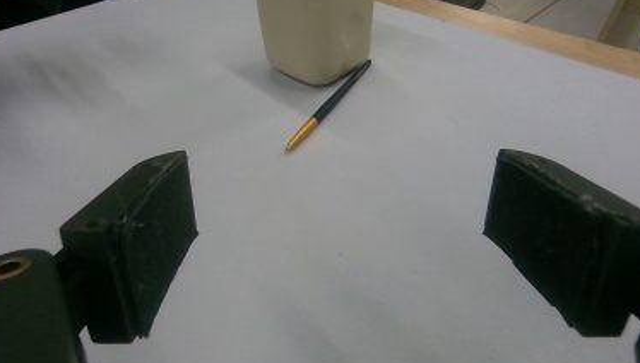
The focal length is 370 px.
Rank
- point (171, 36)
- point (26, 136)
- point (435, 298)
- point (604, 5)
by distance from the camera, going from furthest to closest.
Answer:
point (604, 5)
point (171, 36)
point (26, 136)
point (435, 298)

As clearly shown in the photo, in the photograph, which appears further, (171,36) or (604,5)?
(604,5)

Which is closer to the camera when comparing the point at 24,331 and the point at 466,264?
the point at 24,331

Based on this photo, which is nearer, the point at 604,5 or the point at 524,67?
the point at 524,67

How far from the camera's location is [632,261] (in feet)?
0.227

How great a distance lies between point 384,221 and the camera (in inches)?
8.93

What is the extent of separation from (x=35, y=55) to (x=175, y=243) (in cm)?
45.9

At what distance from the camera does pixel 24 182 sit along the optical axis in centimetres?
26.8

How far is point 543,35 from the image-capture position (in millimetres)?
438

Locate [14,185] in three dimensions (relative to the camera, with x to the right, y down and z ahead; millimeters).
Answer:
(-223, 3, 266)

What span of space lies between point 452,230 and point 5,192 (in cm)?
30.7

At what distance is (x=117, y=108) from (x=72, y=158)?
0.066 metres

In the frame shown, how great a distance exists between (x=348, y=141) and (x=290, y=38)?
4.09 inches

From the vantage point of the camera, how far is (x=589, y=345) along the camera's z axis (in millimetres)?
170

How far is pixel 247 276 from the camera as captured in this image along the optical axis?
0.205m

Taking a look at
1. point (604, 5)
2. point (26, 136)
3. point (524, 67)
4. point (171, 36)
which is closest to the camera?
point (26, 136)

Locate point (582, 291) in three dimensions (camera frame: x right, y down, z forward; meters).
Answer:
(0.052, 0.022, 0.074)

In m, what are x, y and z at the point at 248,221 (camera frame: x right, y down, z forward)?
(-0.045, 0.025, 0.232)

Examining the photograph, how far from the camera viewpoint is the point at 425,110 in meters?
0.306

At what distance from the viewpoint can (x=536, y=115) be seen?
29.5 cm

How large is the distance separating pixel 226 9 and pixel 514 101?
364 mm

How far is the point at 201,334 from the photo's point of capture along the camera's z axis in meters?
0.183

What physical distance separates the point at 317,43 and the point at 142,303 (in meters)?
0.268
